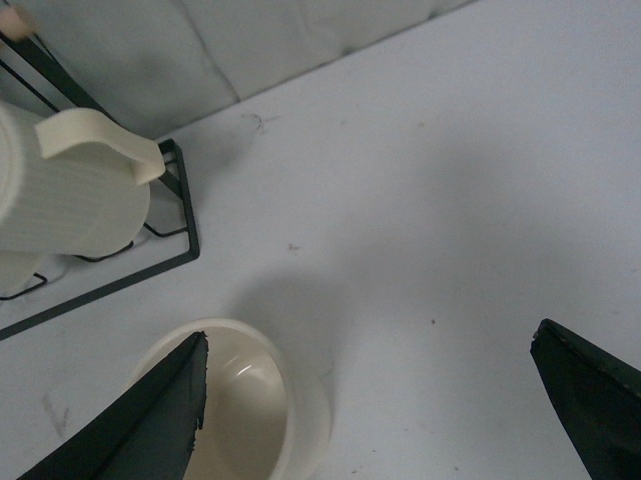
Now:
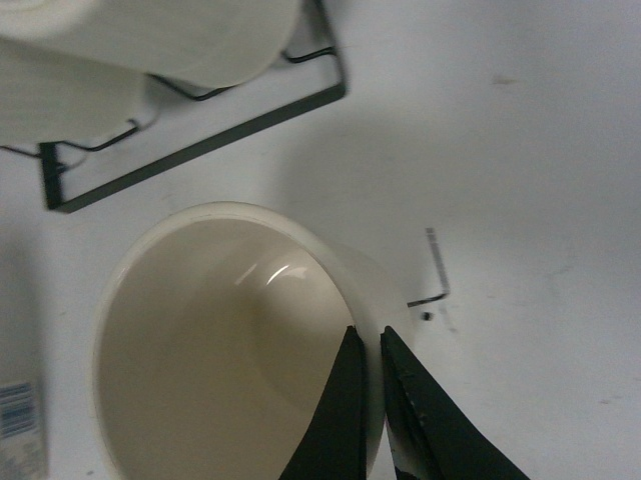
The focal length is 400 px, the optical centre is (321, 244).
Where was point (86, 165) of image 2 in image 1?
[1, 310]
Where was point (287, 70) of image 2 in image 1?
[159, 241]
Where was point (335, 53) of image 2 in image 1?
[189, 230]
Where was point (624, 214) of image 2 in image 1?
[362, 331]
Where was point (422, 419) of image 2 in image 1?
on the gripper
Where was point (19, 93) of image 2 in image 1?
out of view
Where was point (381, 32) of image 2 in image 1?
[223, 217]
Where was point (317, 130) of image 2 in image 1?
[177, 281]
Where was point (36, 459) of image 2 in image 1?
out of view
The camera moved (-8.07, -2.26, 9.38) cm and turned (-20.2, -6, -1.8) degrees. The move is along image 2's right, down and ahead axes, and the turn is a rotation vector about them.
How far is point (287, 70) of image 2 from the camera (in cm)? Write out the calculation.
Match in image 1: (159, 241)
Lens distortion: small
Without the rotation = (159, 241) rotated by (20.2, 6, 1.8) degrees = (199, 91)
Parallax in x = 199 - 287 = -88 px
Pixels from centre = 199 - 321 = -122 px
Depth = (focal length · move right - pixels from centre · move ahead) / parallax = (400 · (-8.07) - (-122) · 9.38) / (-88) = (-3228 - (-1144.36)) / (-88) = -2083.64 / (-88) = 23.7 cm
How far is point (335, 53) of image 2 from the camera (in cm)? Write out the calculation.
Match in image 1: (189, 230)
Lens distortion: small
Without the rotation = (189, 230) rotated by (20.2, 6, 1.8) degrees = (229, 79)
Parallax in x = 229 - 335 = -106 px
Pixels from centre = 229 - 321 = -92 px
Depth = (focal length · move right - pixels from centre · move ahead) / parallax = (400 · (-8.07) - (-92) · 9.38) / (-106) = (-3228 - (-862.96)) / (-106) = -2365.04 / (-106) = 22.3 cm
